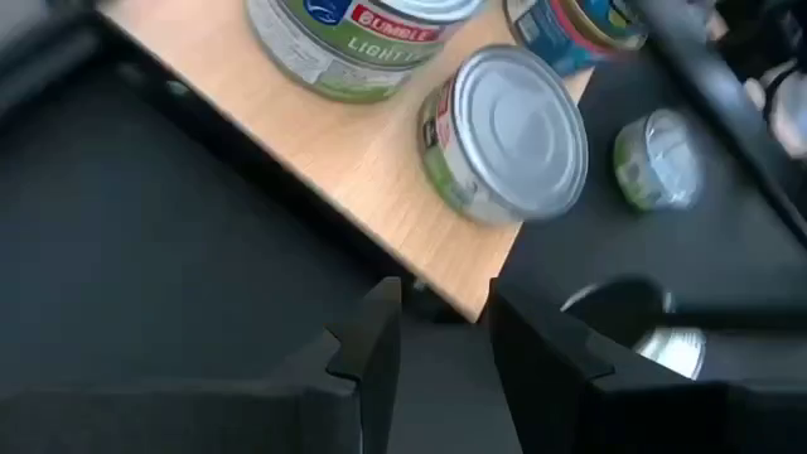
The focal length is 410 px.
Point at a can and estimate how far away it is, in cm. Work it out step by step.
Position in the image: (502, 133)
Edges: (493, 45), (511, 221)
Size in the image = √((511 − 493)² + (221 − 45)²) = 177 px
Physical size ≈ 8.5 cm
Depth = focal length × physical size ÷ size in the image = 410 × 8.5 ÷ 177 = 19.7 cm
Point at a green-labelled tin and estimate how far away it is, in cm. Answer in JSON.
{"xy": [391, 33], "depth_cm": 14.1}
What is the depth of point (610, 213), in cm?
34.7
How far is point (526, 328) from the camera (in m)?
0.078
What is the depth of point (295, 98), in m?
0.176
